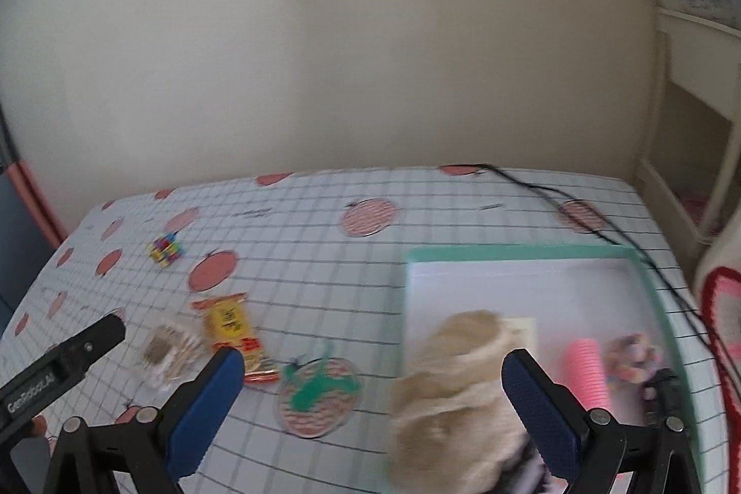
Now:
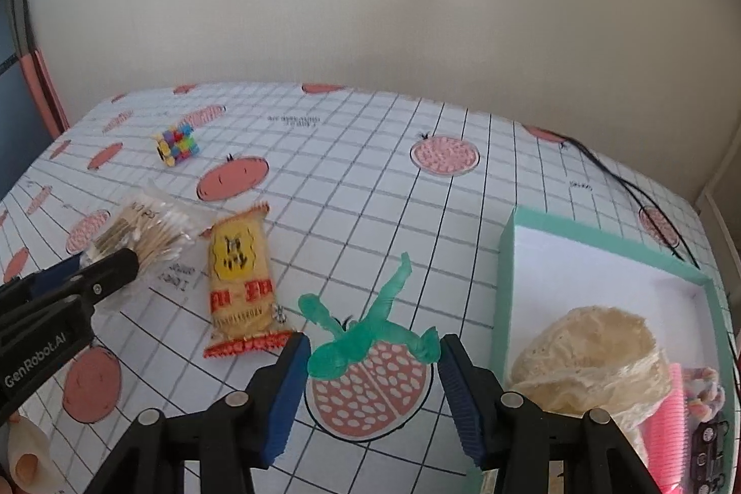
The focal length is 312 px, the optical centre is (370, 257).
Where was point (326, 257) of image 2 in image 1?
[283, 318]
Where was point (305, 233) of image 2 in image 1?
[267, 303]
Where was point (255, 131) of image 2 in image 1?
[224, 228]
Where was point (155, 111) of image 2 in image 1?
[143, 218]
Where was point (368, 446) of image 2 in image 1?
[321, 440]
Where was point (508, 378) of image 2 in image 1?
[406, 378]
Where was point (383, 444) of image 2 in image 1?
[331, 437]
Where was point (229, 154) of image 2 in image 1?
[207, 251]
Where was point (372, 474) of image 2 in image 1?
[326, 459]
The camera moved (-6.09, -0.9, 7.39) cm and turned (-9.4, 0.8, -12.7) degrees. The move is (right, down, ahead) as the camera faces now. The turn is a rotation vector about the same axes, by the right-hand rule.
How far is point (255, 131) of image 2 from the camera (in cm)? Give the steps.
In image 1: (224, 228)
Lens distortion: too large to triangulate
Depth by eye ~ 31.2 cm
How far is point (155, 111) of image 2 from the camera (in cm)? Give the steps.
In image 1: (143, 218)
Lens distortion: too large to triangulate
Depth by eye ~ 38.7 cm
